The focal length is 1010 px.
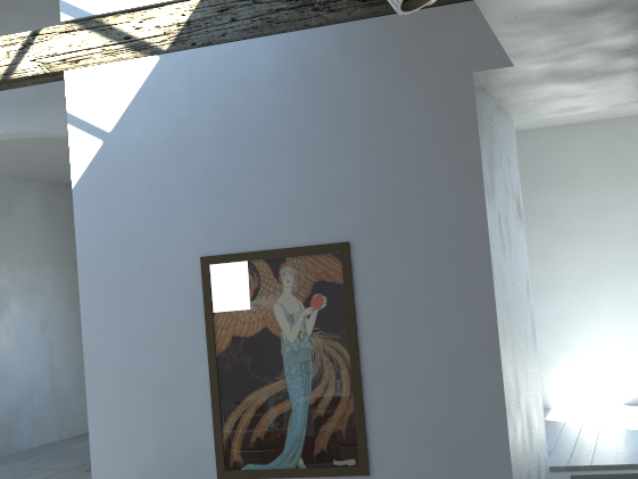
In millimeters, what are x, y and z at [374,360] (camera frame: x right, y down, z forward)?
(249, 539, 4523)

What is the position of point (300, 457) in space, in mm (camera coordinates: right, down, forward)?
(-83, 995, 4608)

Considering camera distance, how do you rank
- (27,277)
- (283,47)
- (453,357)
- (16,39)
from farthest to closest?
(27,277)
(16,39)
(283,47)
(453,357)

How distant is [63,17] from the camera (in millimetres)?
5067

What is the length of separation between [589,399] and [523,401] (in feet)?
19.1

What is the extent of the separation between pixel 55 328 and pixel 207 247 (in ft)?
23.8

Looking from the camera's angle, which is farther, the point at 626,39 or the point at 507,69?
the point at 507,69

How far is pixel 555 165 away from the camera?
10608 millimetres

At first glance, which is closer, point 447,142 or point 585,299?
point 447,142

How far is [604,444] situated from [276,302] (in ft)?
14.3

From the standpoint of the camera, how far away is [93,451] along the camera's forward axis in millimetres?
4934

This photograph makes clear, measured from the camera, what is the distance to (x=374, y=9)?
4590 millimetres

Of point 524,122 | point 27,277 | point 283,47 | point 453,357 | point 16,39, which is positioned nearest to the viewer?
point 453,357

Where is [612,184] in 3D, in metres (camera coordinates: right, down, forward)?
(3.03, -0.56, 10.43)

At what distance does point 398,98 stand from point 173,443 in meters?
1.94

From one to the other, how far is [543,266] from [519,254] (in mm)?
5344

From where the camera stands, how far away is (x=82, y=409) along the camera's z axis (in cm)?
1191

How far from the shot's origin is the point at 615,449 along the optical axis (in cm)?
771

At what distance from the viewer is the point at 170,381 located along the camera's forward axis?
4.82 m

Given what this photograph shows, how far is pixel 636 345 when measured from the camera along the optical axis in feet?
33.8

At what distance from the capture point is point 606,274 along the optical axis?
34.2 feet

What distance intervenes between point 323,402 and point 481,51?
1.72m

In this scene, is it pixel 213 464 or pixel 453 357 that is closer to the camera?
pixel 453 357
